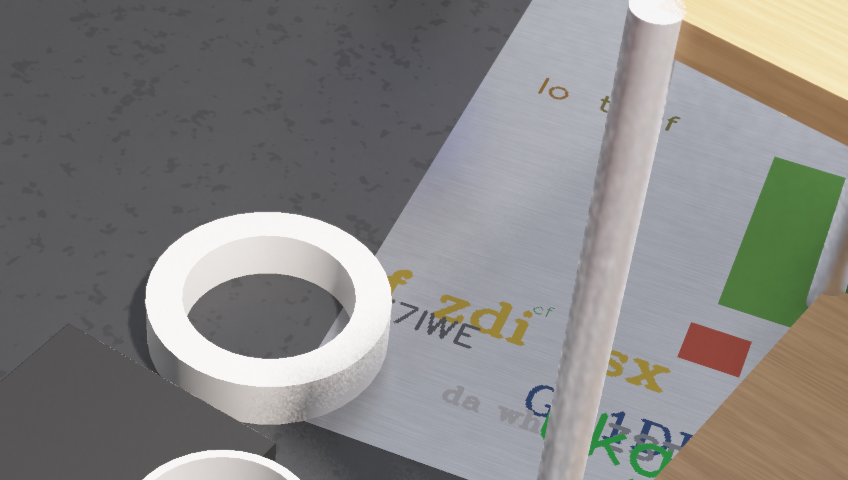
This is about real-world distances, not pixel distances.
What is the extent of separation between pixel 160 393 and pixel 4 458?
65mm

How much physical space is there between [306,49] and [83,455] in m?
0.342

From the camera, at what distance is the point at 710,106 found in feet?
3.047

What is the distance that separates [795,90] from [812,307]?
0.360 meters

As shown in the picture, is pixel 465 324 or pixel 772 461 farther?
pixel 465 324

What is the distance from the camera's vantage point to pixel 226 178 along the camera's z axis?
0.858 m

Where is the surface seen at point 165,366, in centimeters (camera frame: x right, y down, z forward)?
(-11.1, 5.4, 75.1)

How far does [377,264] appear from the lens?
78.7cm

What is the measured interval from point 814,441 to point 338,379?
204mm

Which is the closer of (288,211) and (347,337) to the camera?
(347,337)

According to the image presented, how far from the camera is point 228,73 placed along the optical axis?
918 mm

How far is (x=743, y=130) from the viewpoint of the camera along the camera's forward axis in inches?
36.06

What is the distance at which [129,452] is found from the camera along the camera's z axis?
2.162ft

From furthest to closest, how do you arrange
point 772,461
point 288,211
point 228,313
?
point 288,211, point 228,313, point 772,461

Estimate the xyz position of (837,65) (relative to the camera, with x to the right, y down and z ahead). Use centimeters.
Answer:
(10.9, -4.6, 46.2)

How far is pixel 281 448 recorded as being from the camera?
73.7 centimetres

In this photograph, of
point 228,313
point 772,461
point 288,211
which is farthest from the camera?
point 288,211

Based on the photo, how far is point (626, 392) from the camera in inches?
30.52

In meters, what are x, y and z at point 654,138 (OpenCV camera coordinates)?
(0.066, -0.029, 0.500)

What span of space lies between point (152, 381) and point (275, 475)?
0.119m

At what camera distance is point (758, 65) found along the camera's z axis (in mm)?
464

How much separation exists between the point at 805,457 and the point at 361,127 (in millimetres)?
289

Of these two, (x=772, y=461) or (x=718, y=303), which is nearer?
(x=772, y=461)
